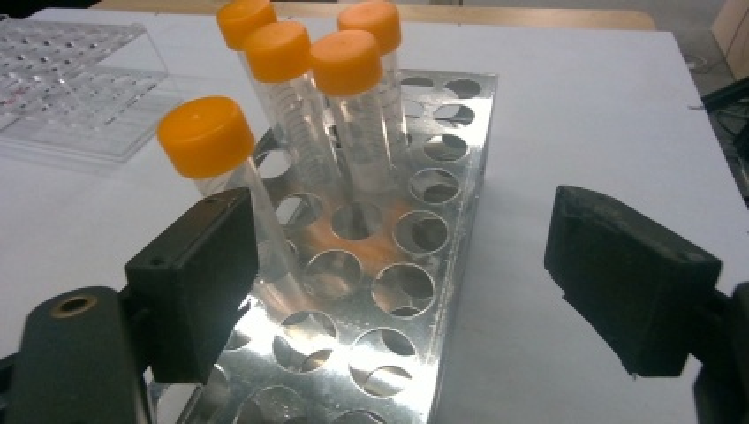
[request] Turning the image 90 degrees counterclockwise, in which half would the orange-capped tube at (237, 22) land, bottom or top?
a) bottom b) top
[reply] a
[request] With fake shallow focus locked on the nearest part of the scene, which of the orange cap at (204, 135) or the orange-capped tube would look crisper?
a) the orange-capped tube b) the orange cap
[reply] b
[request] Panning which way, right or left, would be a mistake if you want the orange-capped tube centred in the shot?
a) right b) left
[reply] a
